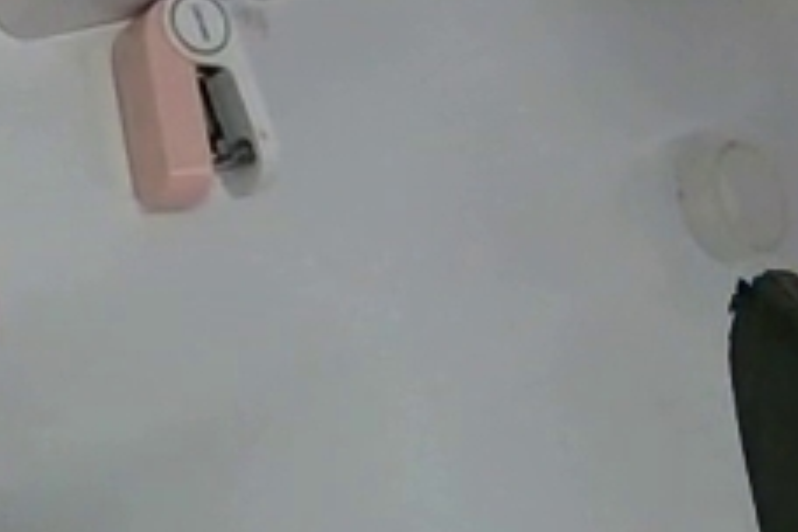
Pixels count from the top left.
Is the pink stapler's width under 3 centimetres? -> no
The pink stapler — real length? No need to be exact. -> That's around 6 centimetres.
